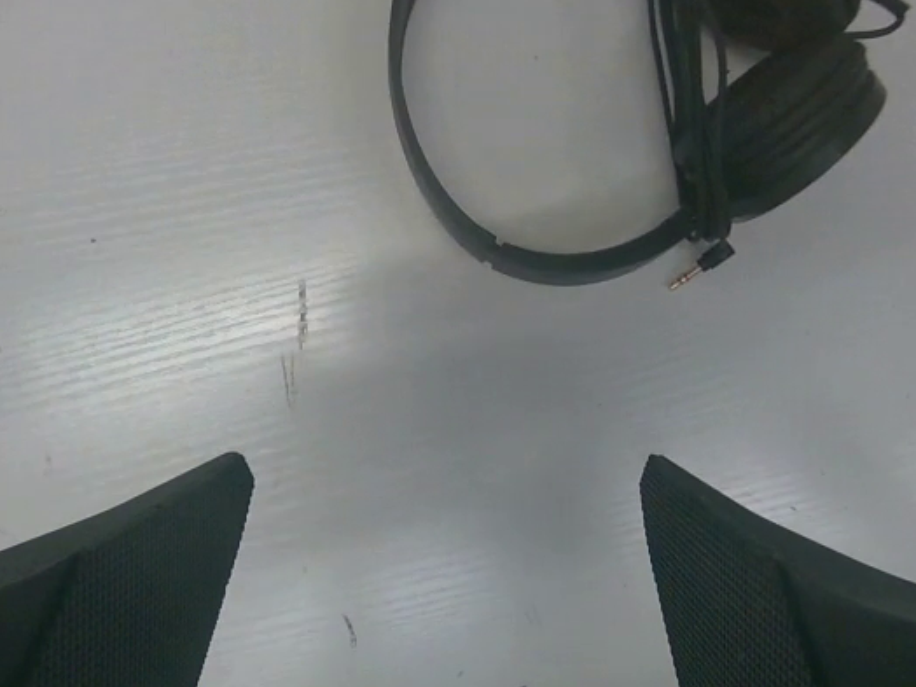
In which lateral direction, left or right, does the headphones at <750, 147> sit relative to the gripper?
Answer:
My answer: right.
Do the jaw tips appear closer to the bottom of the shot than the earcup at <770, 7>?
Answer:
Yes.
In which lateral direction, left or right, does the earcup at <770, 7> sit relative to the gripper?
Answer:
My answer: right.
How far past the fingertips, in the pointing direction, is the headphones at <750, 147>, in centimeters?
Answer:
About 12.4 centimeters, forward only.
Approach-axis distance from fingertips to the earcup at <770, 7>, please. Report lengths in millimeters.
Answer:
Looks like 168 millimeters.
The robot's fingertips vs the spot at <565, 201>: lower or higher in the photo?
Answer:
In the photo, the robot's fingertips appear lower than the spot at <565, 201>.
